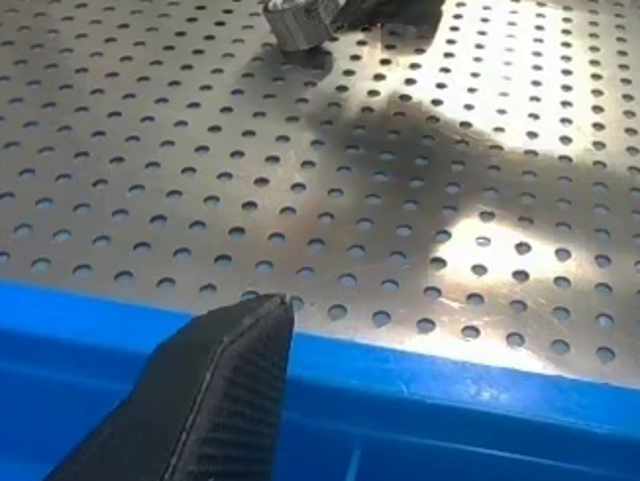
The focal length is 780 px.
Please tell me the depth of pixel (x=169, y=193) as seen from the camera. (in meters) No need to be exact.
0.31 m
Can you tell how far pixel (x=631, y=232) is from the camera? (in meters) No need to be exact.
0.28 m
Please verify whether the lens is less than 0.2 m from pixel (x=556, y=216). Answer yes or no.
No
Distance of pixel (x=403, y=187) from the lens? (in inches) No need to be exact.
12 in
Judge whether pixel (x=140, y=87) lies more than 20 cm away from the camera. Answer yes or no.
Yes
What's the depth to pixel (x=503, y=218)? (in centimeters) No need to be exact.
29 cm
